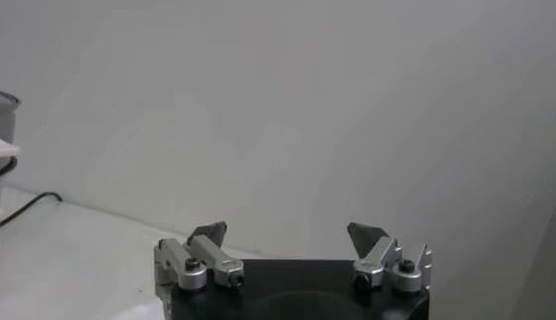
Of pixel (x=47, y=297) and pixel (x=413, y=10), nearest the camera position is pixel (x=47, y=297).
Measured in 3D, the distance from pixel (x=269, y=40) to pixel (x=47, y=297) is 49 centimeters.
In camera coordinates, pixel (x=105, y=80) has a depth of 60 centimeters.
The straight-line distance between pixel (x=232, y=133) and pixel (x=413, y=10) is 37 centimeters.
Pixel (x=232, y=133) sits 59 centimeters from the camera.
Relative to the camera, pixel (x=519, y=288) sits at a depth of 57 centimeters.
